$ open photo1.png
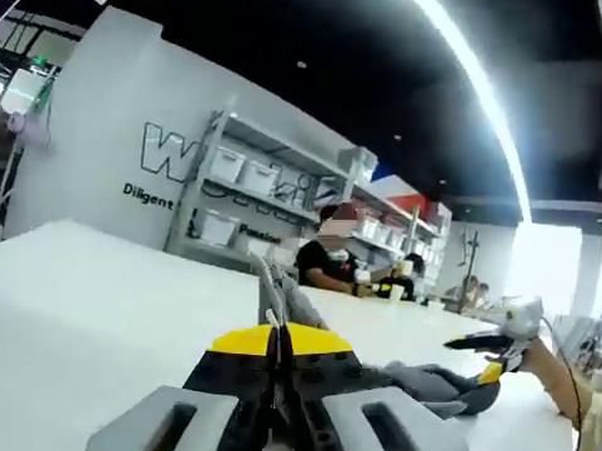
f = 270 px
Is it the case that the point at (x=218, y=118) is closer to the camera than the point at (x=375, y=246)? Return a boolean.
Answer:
True
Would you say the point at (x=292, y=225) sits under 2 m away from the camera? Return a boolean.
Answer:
False
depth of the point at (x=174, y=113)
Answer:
Approx. 2.28 m
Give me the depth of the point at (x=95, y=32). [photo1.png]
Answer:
Approx. 1.47 m
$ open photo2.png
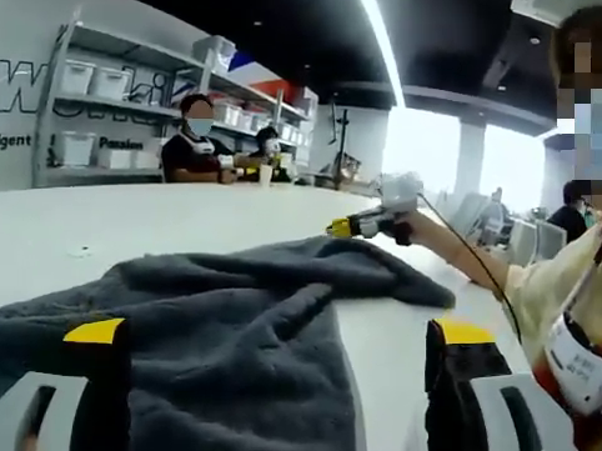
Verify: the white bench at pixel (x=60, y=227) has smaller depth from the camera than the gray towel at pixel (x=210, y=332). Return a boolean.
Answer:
False
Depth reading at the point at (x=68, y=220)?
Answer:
Approx. 0.37 m
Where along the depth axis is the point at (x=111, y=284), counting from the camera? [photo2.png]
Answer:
Approx. 0.22 m
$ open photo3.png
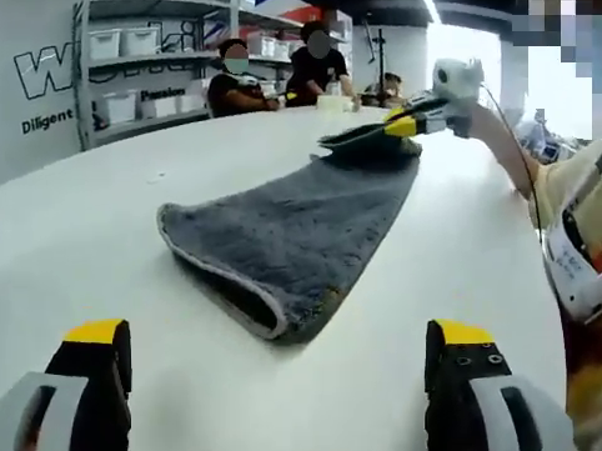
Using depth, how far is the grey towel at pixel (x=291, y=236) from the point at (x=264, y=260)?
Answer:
Approx. 0.04 m
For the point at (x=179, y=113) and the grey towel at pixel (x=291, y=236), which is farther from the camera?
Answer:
The point at (x=179, y=113)
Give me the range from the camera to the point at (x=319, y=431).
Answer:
Approx. 0.10 m
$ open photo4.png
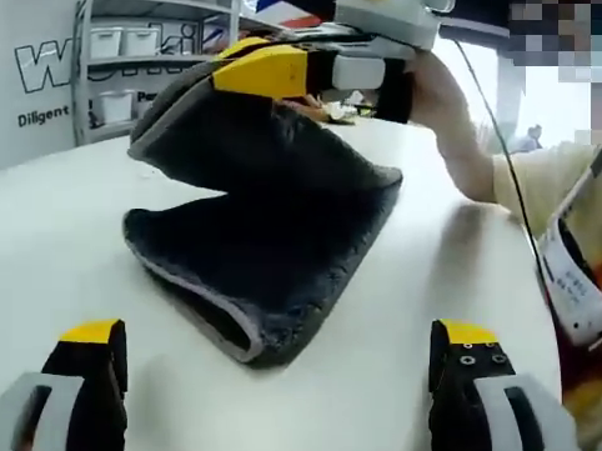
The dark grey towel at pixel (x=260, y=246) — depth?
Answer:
Approx. 0.21 m
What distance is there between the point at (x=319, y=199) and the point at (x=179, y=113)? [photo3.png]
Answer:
Approx. 2.22 m
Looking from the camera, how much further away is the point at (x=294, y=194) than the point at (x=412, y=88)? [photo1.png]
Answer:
Approx. 0.89 m
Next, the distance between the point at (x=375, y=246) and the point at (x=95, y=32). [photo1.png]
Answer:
Approx. 4.56 m
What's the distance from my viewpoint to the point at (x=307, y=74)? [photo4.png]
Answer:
Approx. 0.12 m
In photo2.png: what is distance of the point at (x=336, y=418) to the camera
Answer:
Approx. 0.14 m
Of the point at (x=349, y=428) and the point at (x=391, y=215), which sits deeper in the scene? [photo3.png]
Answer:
The point at (x=391, y=215)
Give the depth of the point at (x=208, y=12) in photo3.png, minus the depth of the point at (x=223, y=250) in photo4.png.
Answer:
1.80 m
